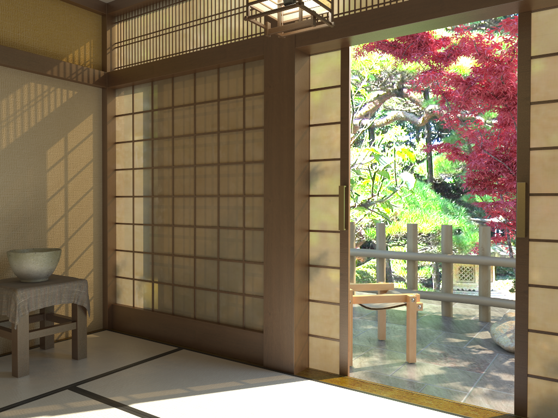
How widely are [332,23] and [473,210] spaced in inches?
300

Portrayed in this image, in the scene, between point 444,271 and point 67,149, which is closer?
point 67,149

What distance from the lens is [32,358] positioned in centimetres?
361

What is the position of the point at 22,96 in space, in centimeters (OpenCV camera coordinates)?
(-205, -90, 387)

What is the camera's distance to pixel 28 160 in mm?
3911

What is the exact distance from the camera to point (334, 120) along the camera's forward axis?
10.9 ft

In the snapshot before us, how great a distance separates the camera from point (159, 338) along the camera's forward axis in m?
4.13

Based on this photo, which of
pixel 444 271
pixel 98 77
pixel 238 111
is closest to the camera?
pixel 238 111

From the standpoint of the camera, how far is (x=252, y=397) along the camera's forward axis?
2901 millimetres

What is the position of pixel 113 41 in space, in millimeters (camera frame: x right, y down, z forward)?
(-1536, -1551, 4473)

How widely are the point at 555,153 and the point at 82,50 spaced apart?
12.5 ft

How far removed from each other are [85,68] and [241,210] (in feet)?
6.48

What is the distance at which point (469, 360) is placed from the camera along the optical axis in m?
3.92

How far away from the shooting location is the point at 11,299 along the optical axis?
3.21m

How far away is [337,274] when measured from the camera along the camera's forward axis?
3.34 meters

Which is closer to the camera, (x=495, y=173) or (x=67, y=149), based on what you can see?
(x=67, y=149)

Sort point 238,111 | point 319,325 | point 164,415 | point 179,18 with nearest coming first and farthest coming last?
1. point 164,415
2. point 319,325
3. point 238,111
4. point 179,18

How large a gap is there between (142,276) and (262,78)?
6.75 ft

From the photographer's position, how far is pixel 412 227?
566cm

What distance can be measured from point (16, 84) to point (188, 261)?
6.42ft

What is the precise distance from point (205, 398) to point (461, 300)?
3.38 m

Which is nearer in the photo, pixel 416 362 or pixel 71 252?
pixel 416 362

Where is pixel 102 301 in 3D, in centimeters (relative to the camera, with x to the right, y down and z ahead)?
(-164, 86, 449)
